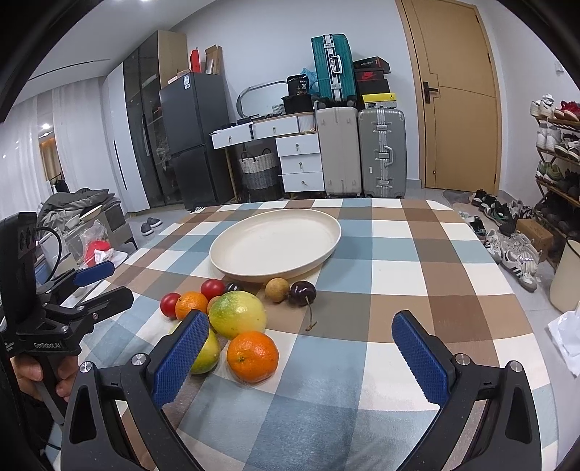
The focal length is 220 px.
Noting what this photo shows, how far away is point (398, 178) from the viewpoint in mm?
1459

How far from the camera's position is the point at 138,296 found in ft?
0.901

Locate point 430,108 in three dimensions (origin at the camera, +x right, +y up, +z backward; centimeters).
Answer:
(116.4, 128.1, -143.2)

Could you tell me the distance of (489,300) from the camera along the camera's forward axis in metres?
0.179

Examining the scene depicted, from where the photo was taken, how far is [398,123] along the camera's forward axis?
4.078ft

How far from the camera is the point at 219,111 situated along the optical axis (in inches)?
71.78

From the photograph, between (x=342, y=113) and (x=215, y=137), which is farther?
(x=215, y=137)

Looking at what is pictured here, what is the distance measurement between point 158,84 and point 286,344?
2.776m

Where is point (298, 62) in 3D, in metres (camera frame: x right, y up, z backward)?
(-0.018, 1.728, -1.497)

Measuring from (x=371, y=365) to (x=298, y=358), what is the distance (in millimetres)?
63

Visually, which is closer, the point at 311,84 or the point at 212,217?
the point at 212,217

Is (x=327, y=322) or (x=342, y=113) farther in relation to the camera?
(x=342, y=113)

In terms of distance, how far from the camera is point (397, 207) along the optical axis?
1.389 feet

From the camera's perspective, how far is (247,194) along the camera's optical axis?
208.2cm

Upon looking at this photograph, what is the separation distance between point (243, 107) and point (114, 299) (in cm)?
237.6

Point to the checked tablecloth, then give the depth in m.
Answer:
[416, 254], 0.279 m

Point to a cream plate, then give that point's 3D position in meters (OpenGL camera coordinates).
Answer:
[224, 250], at (-0.122, 0.001, -0.340)

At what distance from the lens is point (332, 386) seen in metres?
0.149

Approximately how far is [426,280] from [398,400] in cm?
15.1

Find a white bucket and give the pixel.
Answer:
[566, 276]
